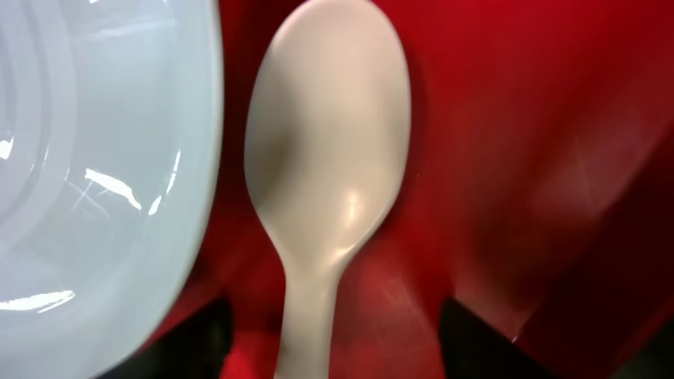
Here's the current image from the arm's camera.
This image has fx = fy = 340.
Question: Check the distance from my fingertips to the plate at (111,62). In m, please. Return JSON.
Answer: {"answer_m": 0.080}

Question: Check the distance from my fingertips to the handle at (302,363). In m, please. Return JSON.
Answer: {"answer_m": 0.015}

